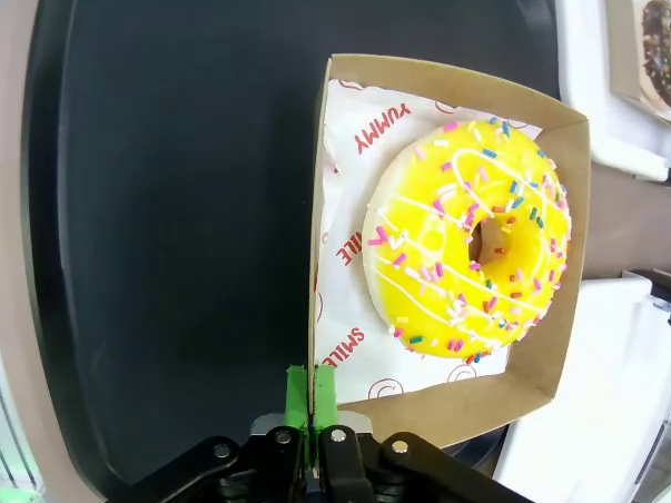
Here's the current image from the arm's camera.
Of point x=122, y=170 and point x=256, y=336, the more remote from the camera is point x=256, y=336.
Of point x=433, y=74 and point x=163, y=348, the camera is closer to point x=433, y=74.
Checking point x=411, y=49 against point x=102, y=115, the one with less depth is point x=102, y=115.
